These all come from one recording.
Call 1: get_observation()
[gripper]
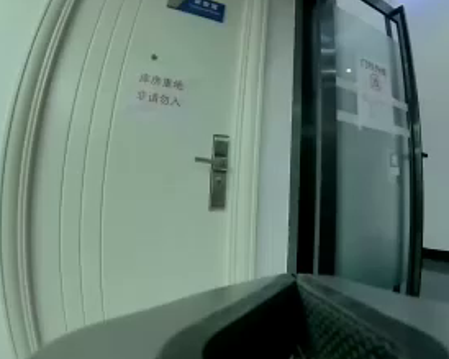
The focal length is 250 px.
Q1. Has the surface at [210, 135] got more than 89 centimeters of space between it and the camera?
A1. Yep

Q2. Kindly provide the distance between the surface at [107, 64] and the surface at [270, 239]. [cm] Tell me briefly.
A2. They're about 109.1 centimeters apart.

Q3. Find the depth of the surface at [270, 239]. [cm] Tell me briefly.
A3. Roughly 118.0 centimeters.

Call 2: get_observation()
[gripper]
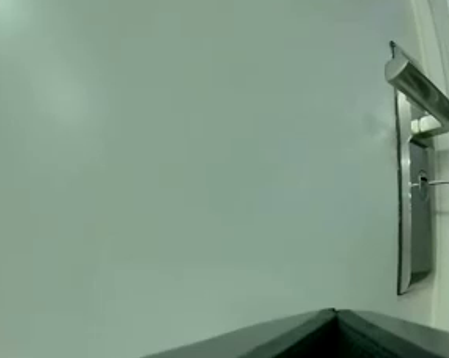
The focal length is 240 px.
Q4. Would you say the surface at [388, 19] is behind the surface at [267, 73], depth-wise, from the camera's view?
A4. Yep

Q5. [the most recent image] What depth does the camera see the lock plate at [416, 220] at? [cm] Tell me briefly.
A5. That's 20.2 centimeters.

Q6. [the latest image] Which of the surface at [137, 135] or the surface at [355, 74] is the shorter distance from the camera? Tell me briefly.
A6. The surface at [137, 135] is nearer.

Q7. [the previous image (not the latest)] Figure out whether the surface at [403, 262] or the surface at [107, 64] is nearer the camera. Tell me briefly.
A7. The surface at [107, 64].

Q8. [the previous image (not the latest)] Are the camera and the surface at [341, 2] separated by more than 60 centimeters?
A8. Yep

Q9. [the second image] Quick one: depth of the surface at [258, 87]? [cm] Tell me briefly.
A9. I'd estimate 18.6 centimeters.

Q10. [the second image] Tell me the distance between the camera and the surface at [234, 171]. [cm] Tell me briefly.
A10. I'd estimate 17.2 centimeters.

